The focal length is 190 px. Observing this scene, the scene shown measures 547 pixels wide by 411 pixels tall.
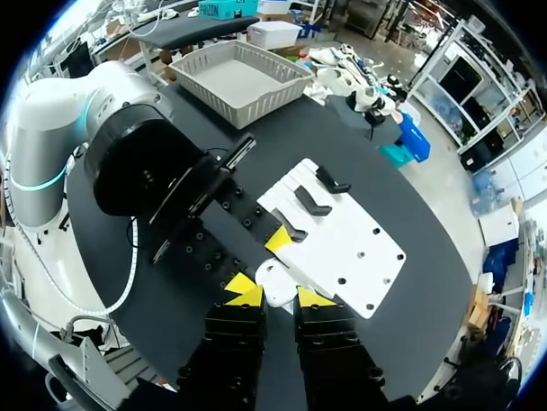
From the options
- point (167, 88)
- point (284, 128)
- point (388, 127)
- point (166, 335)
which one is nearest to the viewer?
point (166, 335)

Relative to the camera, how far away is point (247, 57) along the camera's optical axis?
47.4 centimetres

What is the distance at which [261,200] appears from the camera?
0.33m

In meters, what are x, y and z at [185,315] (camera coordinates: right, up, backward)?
(-0.149, -0.179, -0.253)

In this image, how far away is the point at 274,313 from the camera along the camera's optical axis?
0.27 meters

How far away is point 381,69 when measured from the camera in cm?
216.4

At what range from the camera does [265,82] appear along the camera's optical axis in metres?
0.47

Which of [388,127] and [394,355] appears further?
[388,127]

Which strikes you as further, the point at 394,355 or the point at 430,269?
the point at 430,269

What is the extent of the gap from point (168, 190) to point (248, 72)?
538mm

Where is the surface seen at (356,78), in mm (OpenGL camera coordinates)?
(466, 739, -839)

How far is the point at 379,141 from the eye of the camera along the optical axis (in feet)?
2.31

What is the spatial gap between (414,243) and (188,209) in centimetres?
44.2

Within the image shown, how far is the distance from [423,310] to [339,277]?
0.847 feet

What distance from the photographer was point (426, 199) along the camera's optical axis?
4.432 ft

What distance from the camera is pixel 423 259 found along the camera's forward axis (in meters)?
0.33

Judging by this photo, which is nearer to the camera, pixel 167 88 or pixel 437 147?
pixel 167 88

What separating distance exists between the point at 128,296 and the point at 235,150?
33.4cm

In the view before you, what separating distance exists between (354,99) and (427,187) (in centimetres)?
143.1

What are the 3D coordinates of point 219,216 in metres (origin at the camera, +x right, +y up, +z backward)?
(-0.092, -0.019, -0.318)

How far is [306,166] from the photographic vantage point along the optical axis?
36.2 cm

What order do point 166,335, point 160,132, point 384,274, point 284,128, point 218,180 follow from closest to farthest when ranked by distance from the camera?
point 160,132 < point 218,180 < point 166,335 < point 384,274 < point 284,128

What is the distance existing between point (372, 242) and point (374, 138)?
0.56 m
